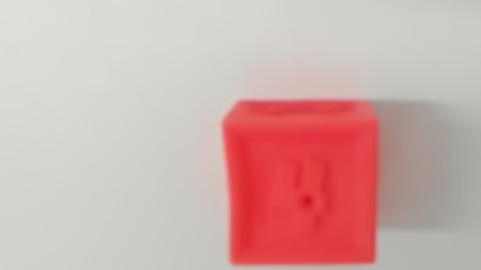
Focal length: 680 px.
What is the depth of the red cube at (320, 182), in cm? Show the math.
Real size ≈ 5.2 cm
Edge pixels: (230, 182), (376, 182)
Size in pixels = 376 - 230 = 146 px
Distance = focal length · real size / size in pixels = 680 · 5.2 / 146 = 24.2 cm
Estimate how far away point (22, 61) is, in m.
0.27
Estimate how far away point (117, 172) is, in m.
0.29
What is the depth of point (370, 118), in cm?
23.7
